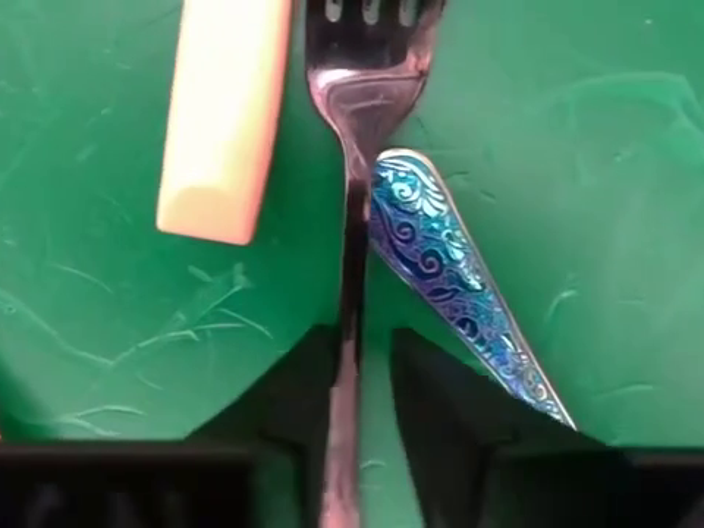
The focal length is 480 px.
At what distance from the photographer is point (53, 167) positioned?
9.2 cm

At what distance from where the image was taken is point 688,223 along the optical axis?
0.10 meters

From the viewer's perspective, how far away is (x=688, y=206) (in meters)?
0.10

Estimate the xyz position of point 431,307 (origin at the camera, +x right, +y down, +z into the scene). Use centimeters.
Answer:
(1.6, 0.9, 9.8)

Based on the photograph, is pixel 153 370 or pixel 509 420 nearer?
pixel 509 420

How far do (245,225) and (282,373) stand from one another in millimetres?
28

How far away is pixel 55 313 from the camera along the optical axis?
0.328 ft

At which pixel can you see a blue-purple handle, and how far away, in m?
[459, 279], 0.097 m

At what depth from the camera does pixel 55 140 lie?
0.09 meters

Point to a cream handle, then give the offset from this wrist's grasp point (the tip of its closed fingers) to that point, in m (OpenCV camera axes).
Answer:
(228, 119), offset (-0.023, -0.044, -0.030)

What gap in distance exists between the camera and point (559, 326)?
0.11 m

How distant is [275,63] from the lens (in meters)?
0.08

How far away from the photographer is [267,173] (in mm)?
93

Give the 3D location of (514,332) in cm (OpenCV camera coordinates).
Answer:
(3.5, 1.5, 10.6)

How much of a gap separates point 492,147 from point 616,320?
0.05 m

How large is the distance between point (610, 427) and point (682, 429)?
0.02 meters

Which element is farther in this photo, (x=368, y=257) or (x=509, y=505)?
(x=368, y=257)

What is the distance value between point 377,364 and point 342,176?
0.04 metres

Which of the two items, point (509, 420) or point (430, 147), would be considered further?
point (430, 147)
